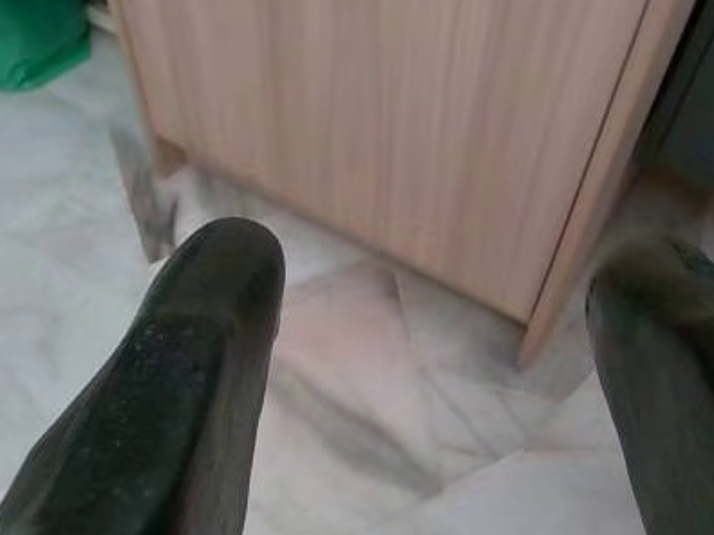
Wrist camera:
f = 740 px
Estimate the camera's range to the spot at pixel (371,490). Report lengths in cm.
78.3

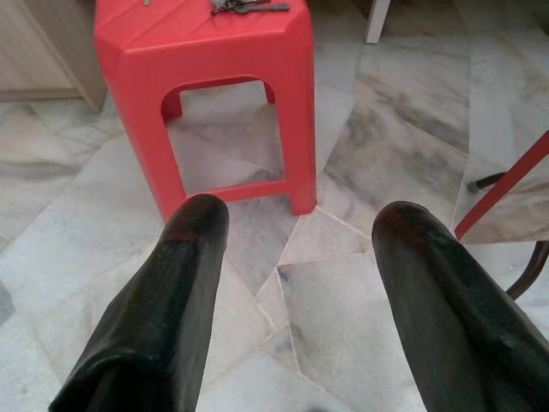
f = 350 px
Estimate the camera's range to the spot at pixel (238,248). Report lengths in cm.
76.3

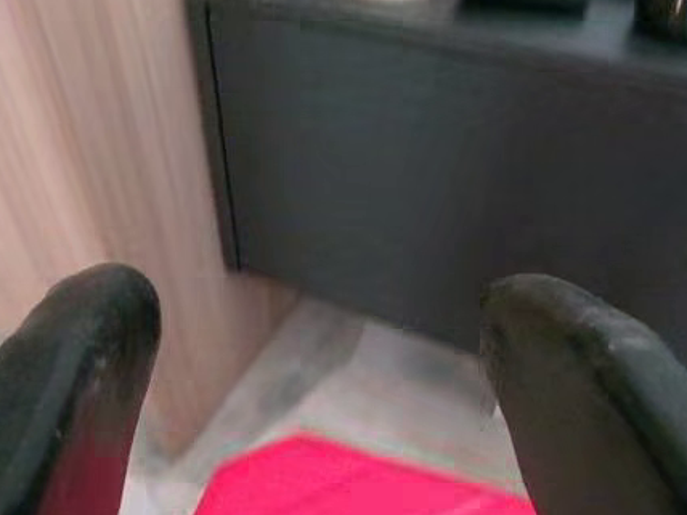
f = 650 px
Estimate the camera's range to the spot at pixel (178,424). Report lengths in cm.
81.3

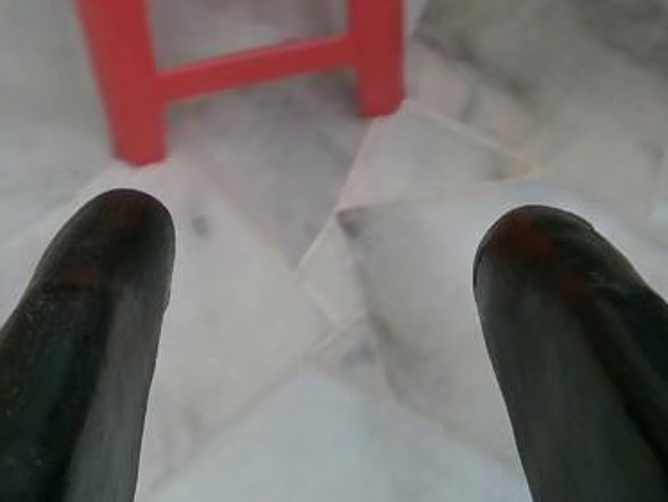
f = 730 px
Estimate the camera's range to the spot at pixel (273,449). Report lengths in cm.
70.1

